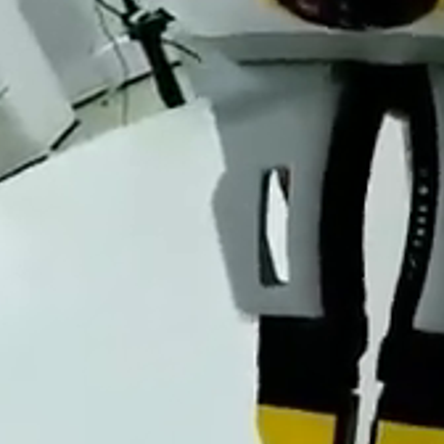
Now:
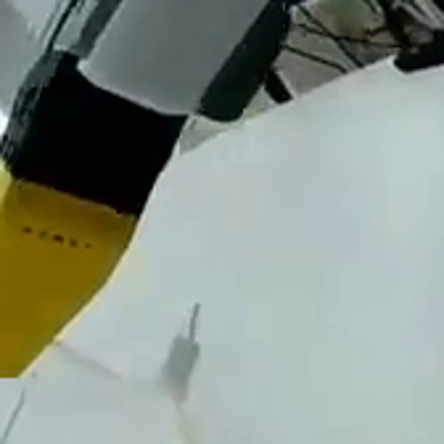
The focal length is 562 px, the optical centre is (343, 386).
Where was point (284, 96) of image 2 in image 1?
[177, 100]
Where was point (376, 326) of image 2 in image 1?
[230, 346]
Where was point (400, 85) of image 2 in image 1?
hidden
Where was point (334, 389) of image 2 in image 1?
[181, 407]
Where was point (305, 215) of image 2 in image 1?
[178, 226]
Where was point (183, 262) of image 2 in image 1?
[54, 263]
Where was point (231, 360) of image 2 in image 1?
[85, 368]
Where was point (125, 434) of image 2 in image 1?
out of view
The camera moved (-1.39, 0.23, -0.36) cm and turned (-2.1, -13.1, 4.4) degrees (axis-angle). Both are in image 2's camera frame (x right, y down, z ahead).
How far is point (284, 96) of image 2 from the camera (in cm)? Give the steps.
In image 1: (177, 100)
Lens distortion: too large to triangulate
Depth by eye ≈ 94.4 cm
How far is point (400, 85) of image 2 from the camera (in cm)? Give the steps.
In image 1: hidden, so can't triangulate
Depth by eye ≈ 59.4 cm
